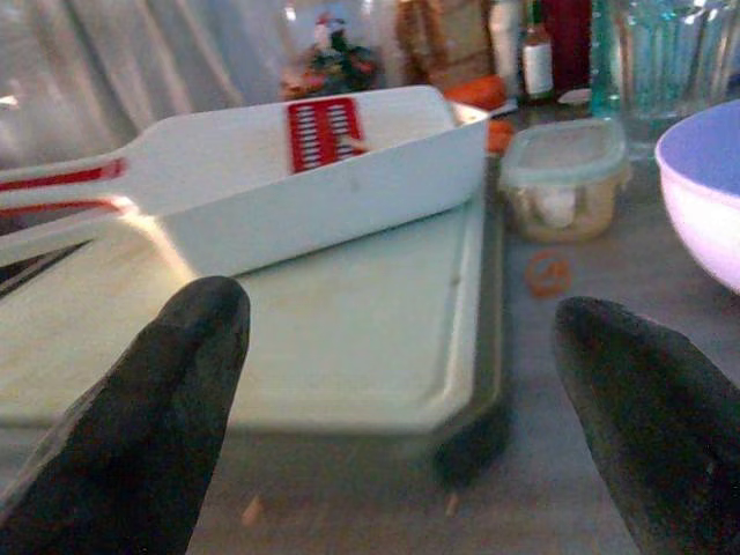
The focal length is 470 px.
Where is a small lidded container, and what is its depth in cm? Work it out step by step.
Location: (565, 174)
Opposite edges: (502, 191), (629, 173)
Apparent size = sqrt((629 - 502)^2 + (191 - 173)^2) = 128 px
Physical size: about 5.9 cm
Depth = focal length * physical size / apparent size = 470 * 5.9 / 128 = 21.7 cm
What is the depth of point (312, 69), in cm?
49.7
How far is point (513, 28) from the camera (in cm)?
48.1
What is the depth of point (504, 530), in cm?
12.0
